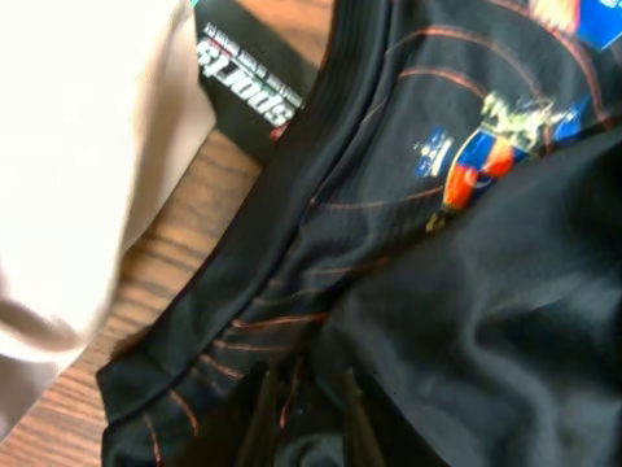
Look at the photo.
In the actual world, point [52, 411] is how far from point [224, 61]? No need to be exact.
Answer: Roughly 5 inches.
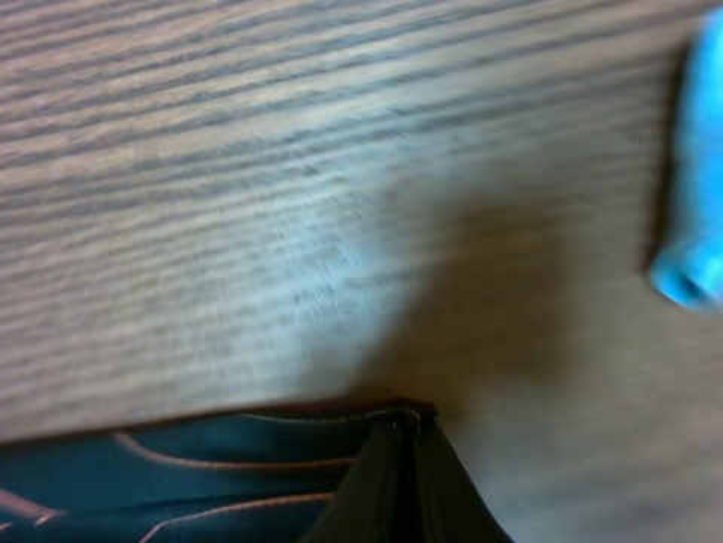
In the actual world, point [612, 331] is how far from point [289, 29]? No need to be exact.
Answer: Roughly 4 inches.
